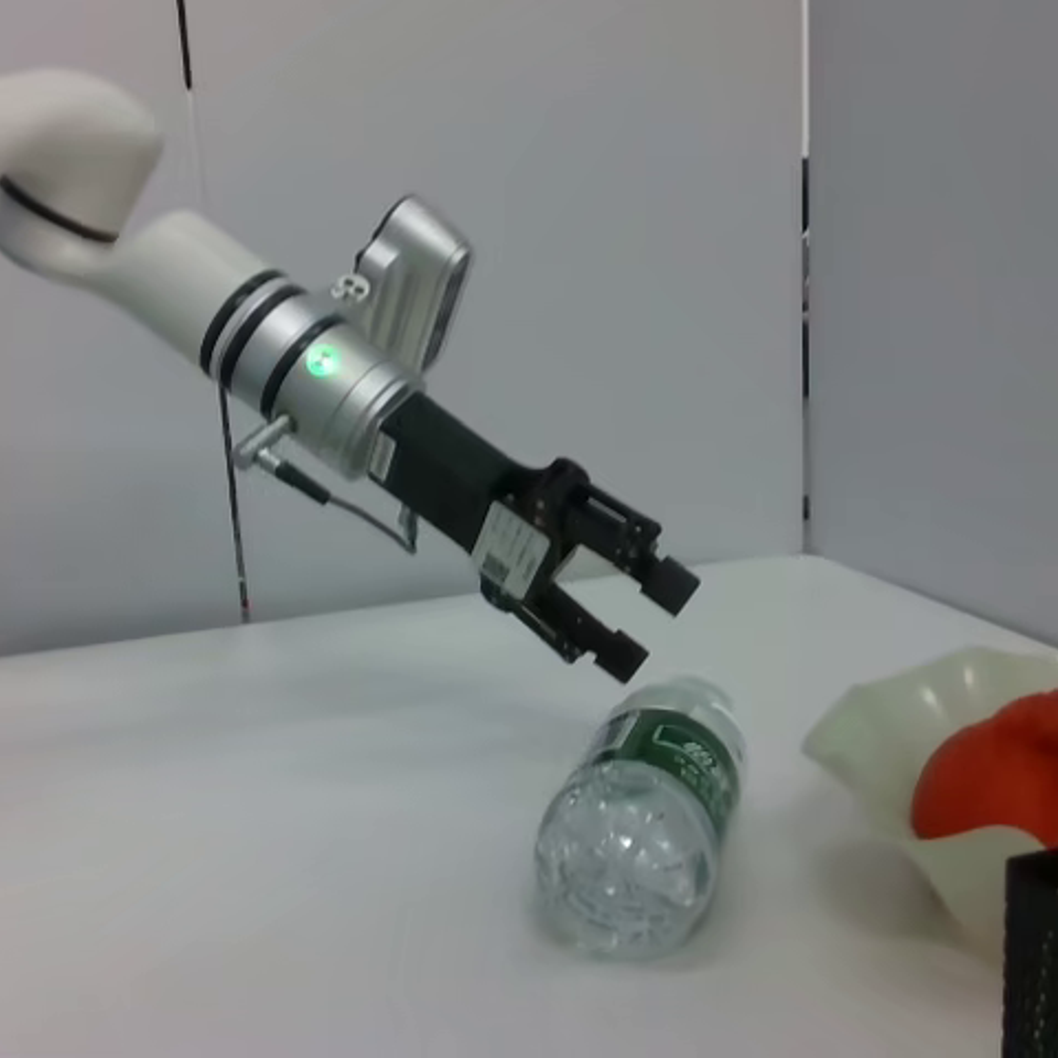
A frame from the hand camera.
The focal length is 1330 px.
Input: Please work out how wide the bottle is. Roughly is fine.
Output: 59 mm
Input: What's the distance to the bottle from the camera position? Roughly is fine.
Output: 430 mm
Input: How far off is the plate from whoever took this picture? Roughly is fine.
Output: 487 mm
